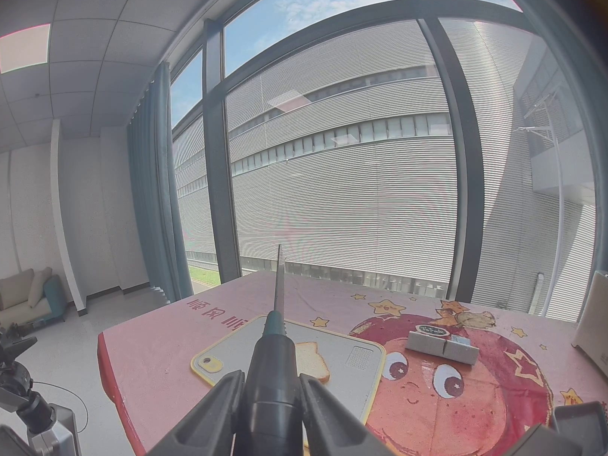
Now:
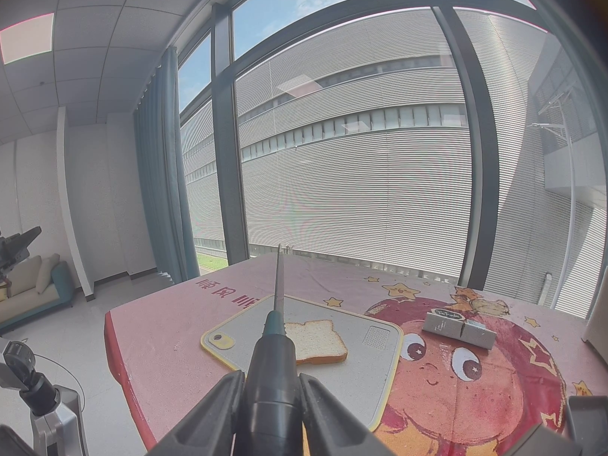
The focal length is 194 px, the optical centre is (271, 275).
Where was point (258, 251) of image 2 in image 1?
[250, 264]
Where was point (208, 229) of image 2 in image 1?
[200, 242]
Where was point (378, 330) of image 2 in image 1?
[361, 350]
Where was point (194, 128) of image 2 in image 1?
[186, 143]
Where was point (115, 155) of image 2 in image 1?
[108, 170]
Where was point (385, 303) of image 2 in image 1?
[370, 321]
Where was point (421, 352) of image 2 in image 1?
[403, 371]
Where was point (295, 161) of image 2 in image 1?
[284, 178]
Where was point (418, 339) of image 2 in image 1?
[401, 357]
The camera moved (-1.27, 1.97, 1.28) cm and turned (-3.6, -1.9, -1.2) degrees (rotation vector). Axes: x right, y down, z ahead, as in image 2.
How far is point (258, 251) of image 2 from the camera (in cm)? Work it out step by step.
Match in image 1: (250, 264)
Lens distortion: small
Without the rotation = (250, 264) rotated by (3.6, 1.9, 1.2) degrees = (257, 251)
Disparity in x = 257 − 258 = -1 px, too small to triangulate
Estimated depth ≈ 147.5 cm
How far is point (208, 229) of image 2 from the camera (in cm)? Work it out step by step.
Match in image 1: (200, 242)
Lens distortion: small
Without the rotation = (200, 242) rotated by (3.6, 1.9, 1.2) degrees = (207, 228)
Disparity in x = 207 − 208 = -1 px, too small to triangulate
Estimated depth ≈ 182.1 cm
